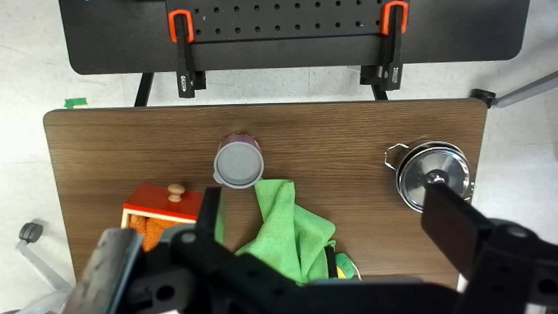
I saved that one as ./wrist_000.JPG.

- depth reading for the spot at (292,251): 56.1 cm
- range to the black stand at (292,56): 50.6 cm
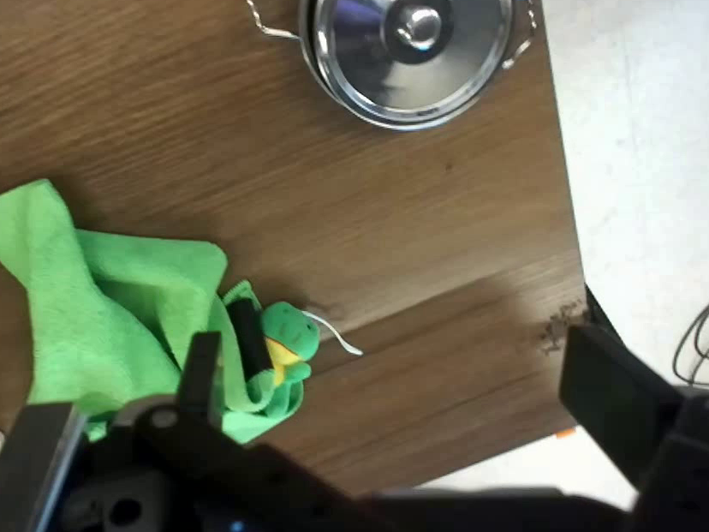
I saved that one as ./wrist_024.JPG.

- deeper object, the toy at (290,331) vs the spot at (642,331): the spot at (642,331)
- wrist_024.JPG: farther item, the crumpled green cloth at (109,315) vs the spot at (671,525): the crumpled green cloth at (109,315)
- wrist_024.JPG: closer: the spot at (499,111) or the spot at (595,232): the spot at (499,111)
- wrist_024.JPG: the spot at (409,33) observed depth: 33.6 cm
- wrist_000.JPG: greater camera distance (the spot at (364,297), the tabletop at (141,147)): the tabletop at (141,147)
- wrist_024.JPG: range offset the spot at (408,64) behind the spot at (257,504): 25.9 cm
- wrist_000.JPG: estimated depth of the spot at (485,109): 54.2 cm
